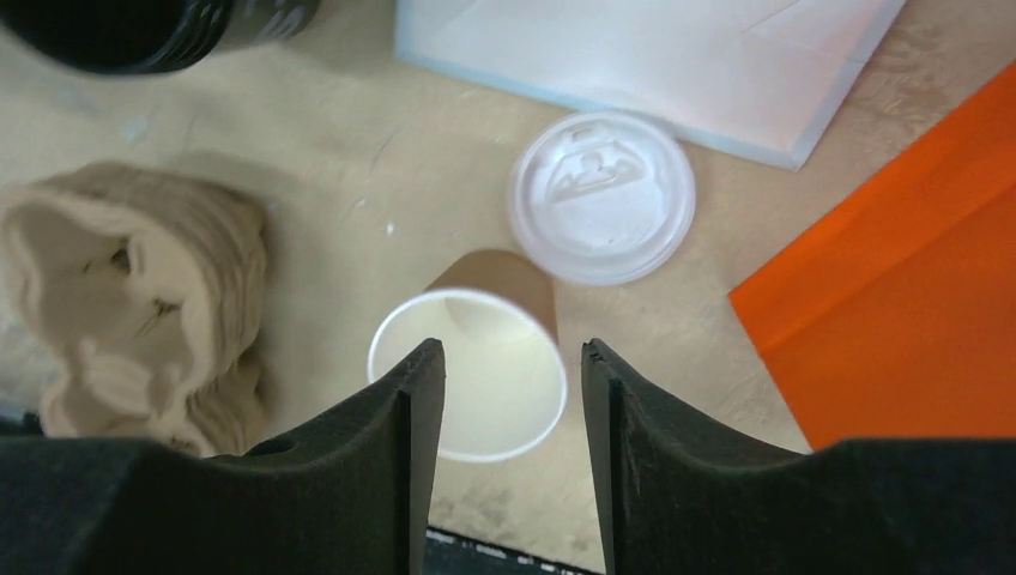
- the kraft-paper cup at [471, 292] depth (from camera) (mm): 212
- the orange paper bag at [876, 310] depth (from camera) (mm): 209
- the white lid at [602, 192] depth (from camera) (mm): 272
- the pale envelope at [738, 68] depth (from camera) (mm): 230
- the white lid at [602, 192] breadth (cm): 9.5
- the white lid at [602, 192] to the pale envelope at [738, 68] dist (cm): 8.3
